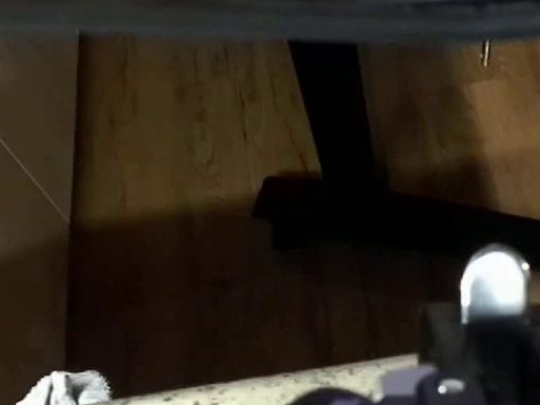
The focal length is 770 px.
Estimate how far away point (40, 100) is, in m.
1.175
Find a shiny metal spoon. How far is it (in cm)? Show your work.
Location: (494, 282)
Edges: (493, 245), (496, 318)
Size in pixels = √((496 − 493)² + (318 − 245)²) = 73 px
Real size ≈ 1.5 cm
Distance from the camera = focal length × real size / size in pixels = 770 × 1.5 / 73 = 15.8 cm
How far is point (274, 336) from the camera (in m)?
1.196
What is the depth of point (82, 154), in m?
1.376
